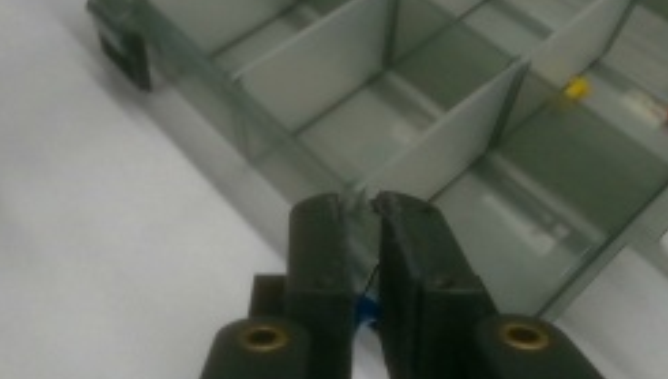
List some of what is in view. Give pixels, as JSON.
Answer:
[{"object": "small blue pin", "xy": [361, 309]}, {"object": "yellow pin", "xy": [576, 88]}]

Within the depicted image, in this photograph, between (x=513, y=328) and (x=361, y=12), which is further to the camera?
(x=361, y=12)

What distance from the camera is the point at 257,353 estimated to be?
6.5 centimetres

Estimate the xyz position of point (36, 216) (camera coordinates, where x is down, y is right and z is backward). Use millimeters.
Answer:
(9, -95, -184)

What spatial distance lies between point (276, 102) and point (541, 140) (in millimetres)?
80

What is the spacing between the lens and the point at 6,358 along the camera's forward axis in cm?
16.1

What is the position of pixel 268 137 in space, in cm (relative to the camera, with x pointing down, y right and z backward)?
(-1.4, -1.8, -16.2)

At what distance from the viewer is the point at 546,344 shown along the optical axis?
0.220 feet

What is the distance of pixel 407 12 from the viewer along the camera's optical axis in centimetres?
18.7

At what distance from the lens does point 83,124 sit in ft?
0.669

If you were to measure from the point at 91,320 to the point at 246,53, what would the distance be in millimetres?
110

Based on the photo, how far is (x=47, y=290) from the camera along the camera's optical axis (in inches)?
6.75

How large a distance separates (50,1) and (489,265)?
0.647 ft

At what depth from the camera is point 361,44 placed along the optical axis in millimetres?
193

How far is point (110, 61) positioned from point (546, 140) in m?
0.156

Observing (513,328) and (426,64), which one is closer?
(513,328)

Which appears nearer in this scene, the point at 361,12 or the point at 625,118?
the point at 361,12

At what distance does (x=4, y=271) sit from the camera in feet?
0.572
